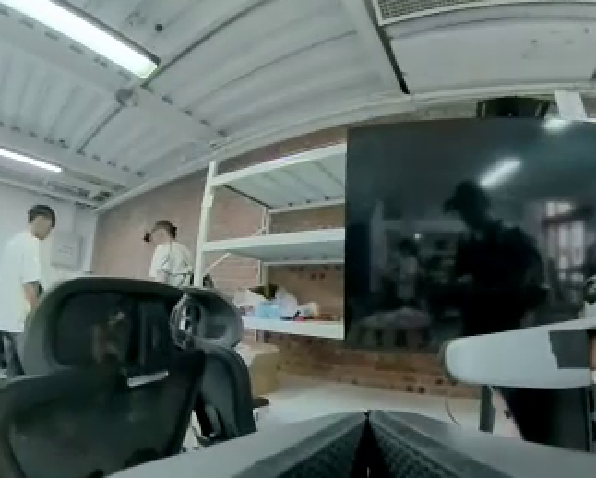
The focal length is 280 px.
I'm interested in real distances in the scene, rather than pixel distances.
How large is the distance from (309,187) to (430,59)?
1087mm

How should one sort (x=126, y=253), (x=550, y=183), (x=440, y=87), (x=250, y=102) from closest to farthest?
1. (x=550, y=183)
2. (x=440, y=87)
3. (x=250, y=102)
4. (x=126, y=253)

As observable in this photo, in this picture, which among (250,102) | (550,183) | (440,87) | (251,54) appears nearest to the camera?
(550,183)

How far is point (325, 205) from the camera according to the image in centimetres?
202.9

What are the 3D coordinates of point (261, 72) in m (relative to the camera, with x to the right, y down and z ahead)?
(-0.334, -1.325, 2.157)

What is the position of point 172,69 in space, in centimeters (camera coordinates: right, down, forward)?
(-106.2, -138.4, 214.5)

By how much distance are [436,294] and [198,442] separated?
0.865 meters

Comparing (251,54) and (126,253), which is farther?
(126,253)

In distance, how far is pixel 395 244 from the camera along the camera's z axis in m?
0.745

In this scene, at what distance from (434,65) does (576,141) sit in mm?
1185

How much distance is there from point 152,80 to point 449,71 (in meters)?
2.325

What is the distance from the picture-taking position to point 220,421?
2.663ft

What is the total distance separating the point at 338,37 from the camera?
1.720m

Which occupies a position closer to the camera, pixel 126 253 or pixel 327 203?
pixel 327 203

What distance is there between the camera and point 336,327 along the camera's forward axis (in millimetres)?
1076

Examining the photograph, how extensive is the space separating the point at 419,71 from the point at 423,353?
5.507ft

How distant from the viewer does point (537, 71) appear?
119.3 cm

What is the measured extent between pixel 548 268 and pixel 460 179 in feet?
1.142

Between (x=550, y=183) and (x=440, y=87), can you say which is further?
(x=440, y=87)

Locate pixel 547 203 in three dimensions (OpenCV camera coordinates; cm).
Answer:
(65.7, -12.1, 56.5)

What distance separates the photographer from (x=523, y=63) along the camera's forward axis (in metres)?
1.191

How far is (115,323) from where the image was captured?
0.423m

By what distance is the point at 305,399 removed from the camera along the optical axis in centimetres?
129.3
